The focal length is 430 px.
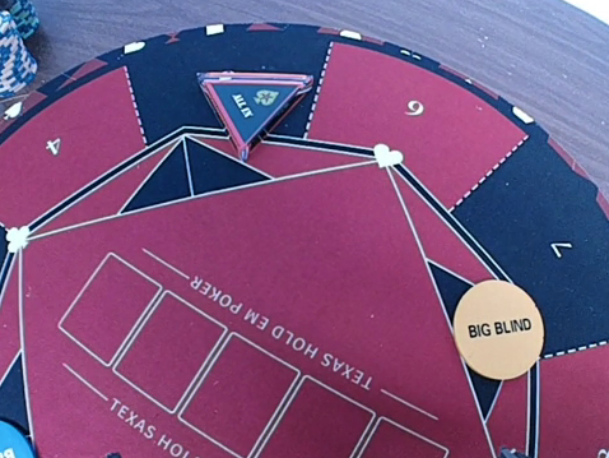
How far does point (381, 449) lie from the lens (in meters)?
0.163

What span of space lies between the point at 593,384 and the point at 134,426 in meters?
0.222

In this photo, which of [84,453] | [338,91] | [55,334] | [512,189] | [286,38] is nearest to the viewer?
[84,453]

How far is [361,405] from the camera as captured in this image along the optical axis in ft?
0.565

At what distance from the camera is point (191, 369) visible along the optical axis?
177mm

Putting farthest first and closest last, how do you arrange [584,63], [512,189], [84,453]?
[584,63] → [512,189] → [84,453]

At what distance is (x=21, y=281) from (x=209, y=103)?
145 millimetres

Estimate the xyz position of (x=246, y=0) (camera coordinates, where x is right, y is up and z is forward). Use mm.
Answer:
(-44, 176, 300)

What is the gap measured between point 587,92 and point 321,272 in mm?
261

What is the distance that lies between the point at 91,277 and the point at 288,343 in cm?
10.2

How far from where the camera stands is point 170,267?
19.8cm

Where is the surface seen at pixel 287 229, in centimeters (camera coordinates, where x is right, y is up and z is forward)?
(-0.8, 0.0, 20.9)

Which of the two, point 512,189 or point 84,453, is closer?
point 84,453

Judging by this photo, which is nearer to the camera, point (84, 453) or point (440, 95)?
point (84, 453)

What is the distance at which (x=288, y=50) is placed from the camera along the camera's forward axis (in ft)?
0.883

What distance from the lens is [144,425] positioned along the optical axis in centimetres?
16.4

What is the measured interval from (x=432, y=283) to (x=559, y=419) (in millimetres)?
94

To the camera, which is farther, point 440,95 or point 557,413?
point 440,95

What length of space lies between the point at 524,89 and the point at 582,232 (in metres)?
0.114

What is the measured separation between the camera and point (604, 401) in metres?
0.172

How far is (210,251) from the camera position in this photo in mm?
202

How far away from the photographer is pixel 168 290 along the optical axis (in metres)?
0.193

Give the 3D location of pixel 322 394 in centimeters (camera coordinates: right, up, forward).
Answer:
(0.8, -7.0, 17.4)
